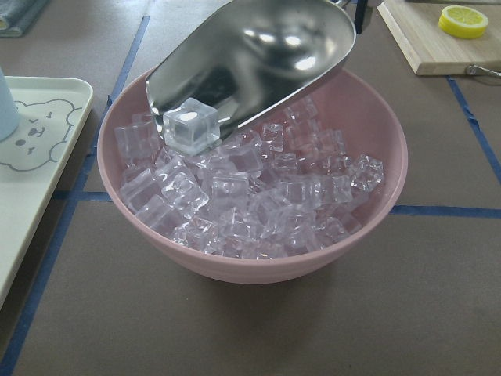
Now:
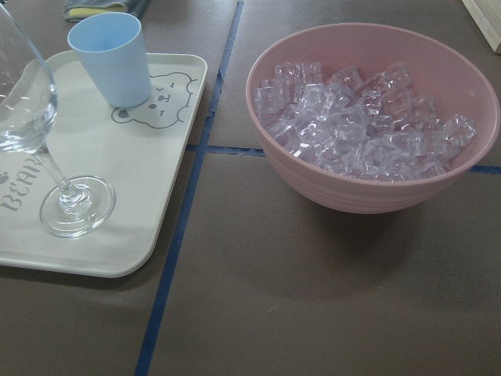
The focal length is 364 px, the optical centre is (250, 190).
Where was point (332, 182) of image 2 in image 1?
[195, 258]
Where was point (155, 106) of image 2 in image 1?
[23, 142]
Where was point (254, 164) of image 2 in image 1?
hidden
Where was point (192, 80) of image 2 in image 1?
[75, 108]
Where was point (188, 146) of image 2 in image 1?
[57, 194]
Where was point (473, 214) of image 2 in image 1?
[391, 267]
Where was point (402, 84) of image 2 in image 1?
[308, 116]
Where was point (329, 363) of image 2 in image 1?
out of view
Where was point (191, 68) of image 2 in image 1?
[75, 94]
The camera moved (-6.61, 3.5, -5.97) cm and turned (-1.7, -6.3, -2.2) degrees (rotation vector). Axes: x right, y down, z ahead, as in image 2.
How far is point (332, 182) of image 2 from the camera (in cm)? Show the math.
In image 1: (195, 258)
Lens distortion: small
With the camera's turn undone = (195, 258) rotated by (1.7, 6.3, 2.2) degrees = (233, 245)
Disparity in x = 233 - 332 = -99 px
Pixels from centre = 233 - 250 = -17 px
Depth = (focal length * move right - pixels from centre * move ahead) / disparity = (364 * (-6.61) - (-17) * (-5.97)) / (-99) = (-2406.04 - 101.49) / (-99) = -2507.53 / (-99) = 25.3 cm
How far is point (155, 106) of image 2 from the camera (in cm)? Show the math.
In image 1: (23, 142)
Lens distortion: small
With the camera's turn undone = (23, 142) rotated by (1.7, 6.3, 2.2) degrees = (76, 127)
Disparity in x = 76 - 155 = -79 px
Pixels from centre = 76 - 250 = -174 px
Depth = (focal length * move right - pixels from centre * move ahead) / disparity = (364 * (-6.61) - (-174) * (-5.97)) / (-79) = (-2406.04 - 1038.78) / (-79) = -3444.82 / (-79) = 43.6 cm
